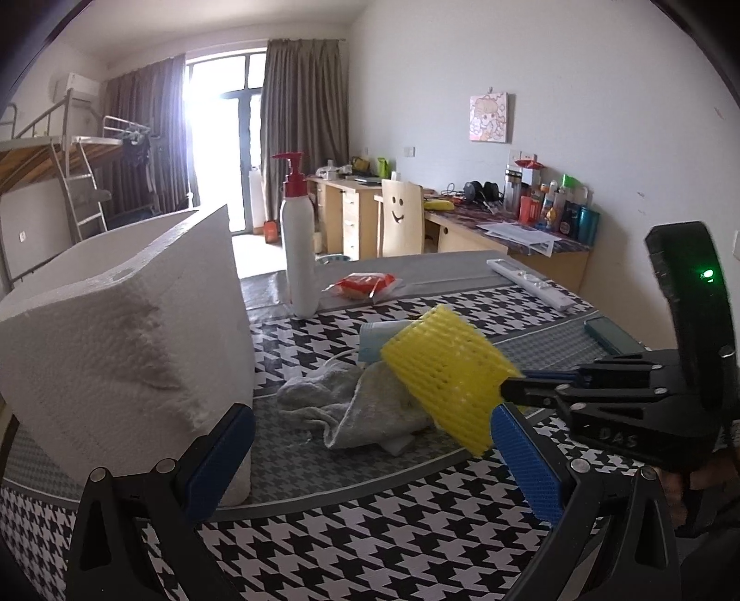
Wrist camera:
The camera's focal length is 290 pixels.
The red snack packet near column 366, row 285 lies at roughly 385mm from the camera.
Ranking the crumpled grey cloth near column 352, row 407 and the white pump bottle near column 299, row 241 by depth, the farther comes out as the white pump bottle.
The surface at column 272, row 235 and the surface at column 405, row 364 differ in depth, and the closer of them is the surface at column 405, row 364.
Along the camera's viewing axis, the white remote near column 532, row 282 is 431mm out.
Weighing the surface at column 476, row 526 against the sleeve near column 449, row 375 for camera distance, the nearer is the surface at column 476, row 526.
Of the two, the dark phone near column 611, row 338 and the surface at column 379, row 213, the one nearest the camera is the dark phone near column 611, row 338.
